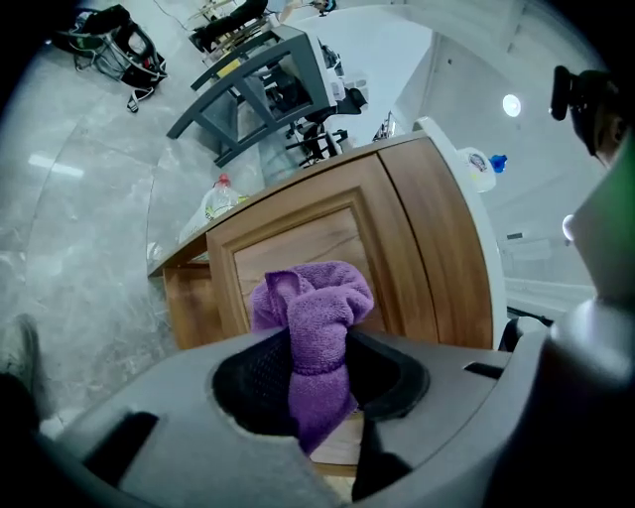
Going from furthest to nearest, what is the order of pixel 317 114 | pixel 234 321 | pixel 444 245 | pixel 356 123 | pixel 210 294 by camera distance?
pixel 356 123
pixel 317 114
pixel 210 294
pixel 234 321
pixel 444 245

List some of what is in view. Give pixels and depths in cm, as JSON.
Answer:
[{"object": "cloth", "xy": [312, 322], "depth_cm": 8.1}, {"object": "panelled door", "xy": [297, 244], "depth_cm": 17.6}]

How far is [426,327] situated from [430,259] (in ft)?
0.232

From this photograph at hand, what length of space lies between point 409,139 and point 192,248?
40.5 cm

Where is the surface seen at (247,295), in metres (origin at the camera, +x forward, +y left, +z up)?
(0.191, 0.094, -0.062)

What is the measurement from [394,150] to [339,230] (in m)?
0.114

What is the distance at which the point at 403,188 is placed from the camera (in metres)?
0.137

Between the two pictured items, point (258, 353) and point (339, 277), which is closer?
point (258, 353)

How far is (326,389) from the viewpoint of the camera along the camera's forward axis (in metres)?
0.069

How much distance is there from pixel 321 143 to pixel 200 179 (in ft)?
6.889

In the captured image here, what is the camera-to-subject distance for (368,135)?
3.639 m

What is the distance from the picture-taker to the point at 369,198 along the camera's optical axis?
0.148 metres

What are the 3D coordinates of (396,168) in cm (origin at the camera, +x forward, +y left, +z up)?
(14.0, -8.7, 9.0)

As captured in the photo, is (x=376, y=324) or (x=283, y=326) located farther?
(x=376, y=324)

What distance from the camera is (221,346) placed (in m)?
0.060

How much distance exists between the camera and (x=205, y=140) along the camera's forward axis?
26.44 inches

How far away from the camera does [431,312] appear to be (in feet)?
0.404

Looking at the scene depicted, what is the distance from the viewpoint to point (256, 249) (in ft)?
0.629
